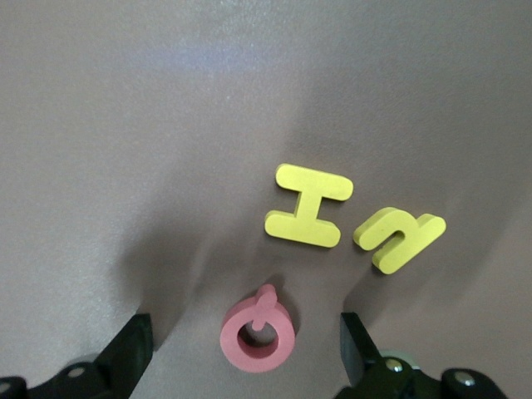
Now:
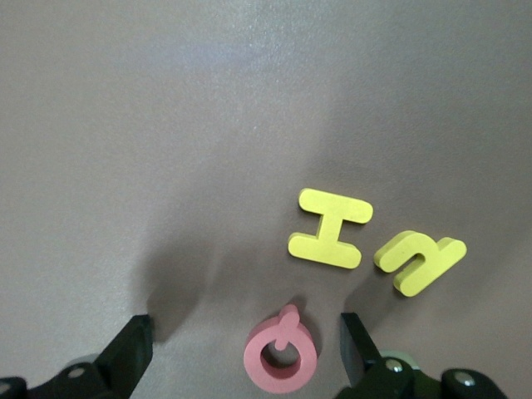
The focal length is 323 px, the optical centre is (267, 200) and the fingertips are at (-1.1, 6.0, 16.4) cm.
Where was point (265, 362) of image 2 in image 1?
[242, 343]
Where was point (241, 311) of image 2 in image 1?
[218, 292]
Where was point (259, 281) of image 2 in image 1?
[236, 261]
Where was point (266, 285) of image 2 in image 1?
[243, 265]
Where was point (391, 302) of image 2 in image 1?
[369, 280]
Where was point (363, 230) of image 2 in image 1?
[343, 207]
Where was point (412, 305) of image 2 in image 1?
[391, 282]
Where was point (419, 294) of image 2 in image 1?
[398, 271]
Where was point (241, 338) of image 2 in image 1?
[217, 319]
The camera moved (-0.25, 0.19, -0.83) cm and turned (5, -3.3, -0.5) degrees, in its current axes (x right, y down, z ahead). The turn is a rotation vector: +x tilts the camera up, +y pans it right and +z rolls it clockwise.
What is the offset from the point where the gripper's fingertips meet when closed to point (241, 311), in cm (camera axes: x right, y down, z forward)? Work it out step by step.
Match in image 1: (218, 292)
Lens distortion: small
Corrected for the turn = (218, 292) rotated by (-5, 3.3, 0.5) degrees = (235, 322)
Shift in y = 322 - 311 = 11 px
Pixels from centre = 322 - 200 = 122 px
Depth = (focal length × move down - pixels from centre × move ahead) / shift = (323 × 0.19 - 122 × (-0.83)) / 11 = (61.37 - (-101.26)) / 11 = 162.63 / 11 = 14.8 cm
Right of the camera = (x - centre x) × depth / focal length = (241 - 267) × 14.8 / 323 = -1.2 cm
Down from the camera = (y - centre y) × depth / focal length = (311 - 200) × 14.8 / 323 = 5.1 cm
From the fingertips = (right, down, depth) - fingertips = (-1.2, 5.1, 14.8) - (-1.1, 6.0, 16.4) = (-0.1, -0.9, -1.6) cm
Between the fingers? maybe
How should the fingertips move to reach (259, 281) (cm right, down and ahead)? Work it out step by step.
Match in image 1: (236, 261)
Lens distortion: small
Corrected for the turn = (236, 261) rotated by (-5, 3.3, 0.5) degrees = (254, 290)
Shift in y = 290 - 281 = 9 px, too small to triangulate
Depth ≈ 14.7 cm
Right of the camera = (x - centre x) × depth / focal length = (259 - 267) × 14.7 / 323 = -0.4 cm
Down from the camera = (y - centre y) × depth / focal length = (281 - 200) × 14.7 / 323 = 3.7 cm
From the fingertips = (right, down, depth) - fingertips = (-0.4, 3.7, 14.7) - (-1.1, 6.0, 16.4) = (0.7, -2.3, -1.7) cm
Between the fingers? no
